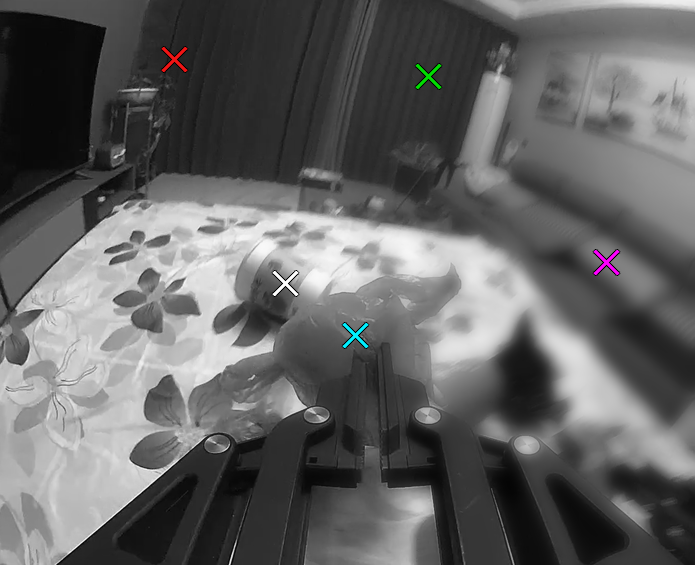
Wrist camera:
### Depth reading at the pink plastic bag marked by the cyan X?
0.122 m

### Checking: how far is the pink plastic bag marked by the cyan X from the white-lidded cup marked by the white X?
0.175 m

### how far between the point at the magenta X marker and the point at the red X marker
3.868 m

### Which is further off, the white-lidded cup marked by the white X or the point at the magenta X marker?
the point at the magenta X marker

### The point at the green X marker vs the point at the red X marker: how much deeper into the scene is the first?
0.520 m

